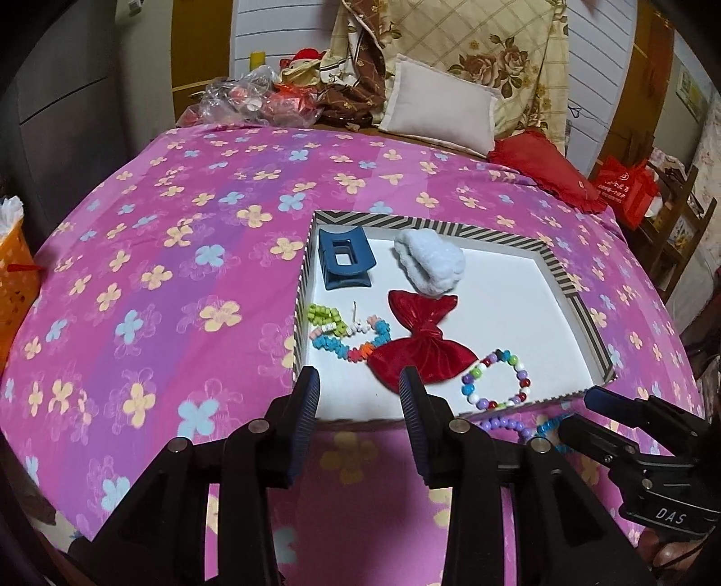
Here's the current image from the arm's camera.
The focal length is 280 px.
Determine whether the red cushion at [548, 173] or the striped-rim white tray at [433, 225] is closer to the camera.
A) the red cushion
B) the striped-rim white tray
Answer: B
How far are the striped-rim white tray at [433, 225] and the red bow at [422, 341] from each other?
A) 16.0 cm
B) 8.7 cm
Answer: A
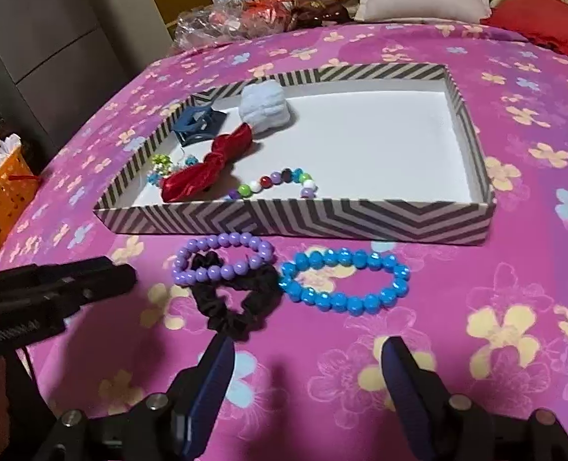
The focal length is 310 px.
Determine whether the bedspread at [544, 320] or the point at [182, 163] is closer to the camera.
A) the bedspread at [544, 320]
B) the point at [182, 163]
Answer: A
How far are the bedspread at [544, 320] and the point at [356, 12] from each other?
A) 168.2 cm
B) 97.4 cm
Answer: B
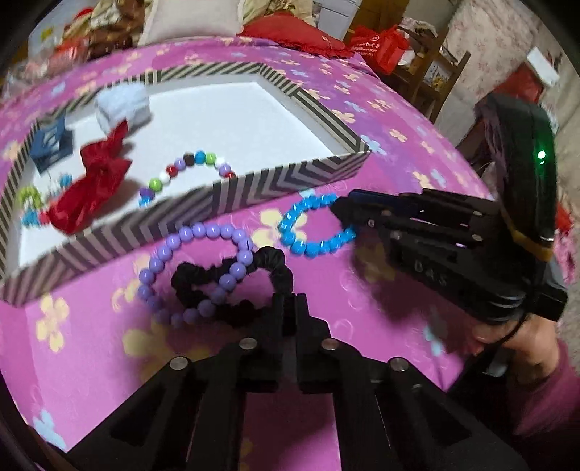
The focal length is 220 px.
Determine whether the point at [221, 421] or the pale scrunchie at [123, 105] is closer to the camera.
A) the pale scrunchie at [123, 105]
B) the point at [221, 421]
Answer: B
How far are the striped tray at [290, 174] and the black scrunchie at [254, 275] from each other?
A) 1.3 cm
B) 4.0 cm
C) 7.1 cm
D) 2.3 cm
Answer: C
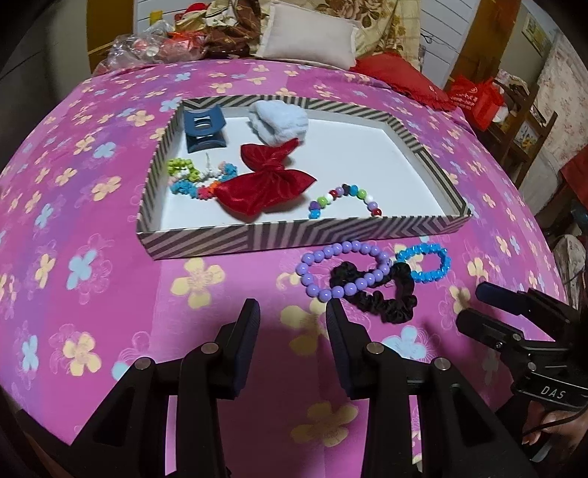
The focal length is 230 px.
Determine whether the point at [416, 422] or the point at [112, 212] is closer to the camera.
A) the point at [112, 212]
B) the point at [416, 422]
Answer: B
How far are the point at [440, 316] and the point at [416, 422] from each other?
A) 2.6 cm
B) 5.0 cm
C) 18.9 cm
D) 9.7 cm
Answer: D
